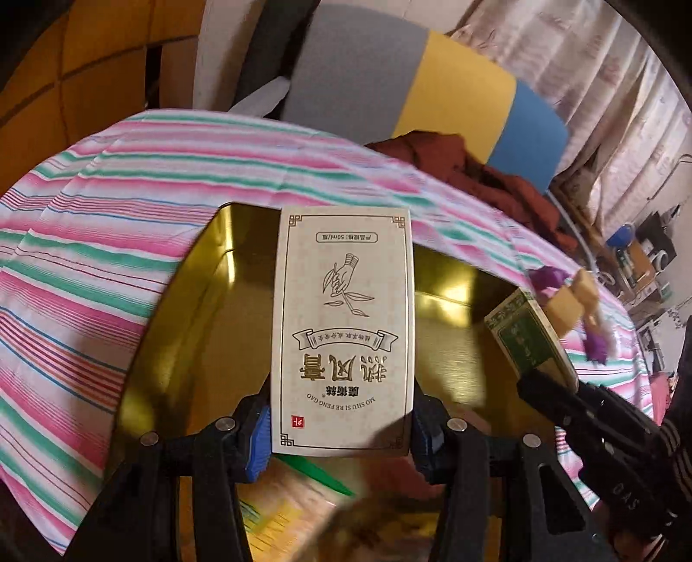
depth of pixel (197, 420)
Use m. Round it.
Its depth is about 0.13 m.
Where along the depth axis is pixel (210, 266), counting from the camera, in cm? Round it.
Approximately 17 cm.
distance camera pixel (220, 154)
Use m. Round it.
0.28 m, roughly.
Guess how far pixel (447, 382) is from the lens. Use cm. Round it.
Estimated at 19 cm.
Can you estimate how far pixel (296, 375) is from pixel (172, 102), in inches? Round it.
approx 46 in
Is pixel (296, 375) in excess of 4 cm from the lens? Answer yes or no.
Yes.
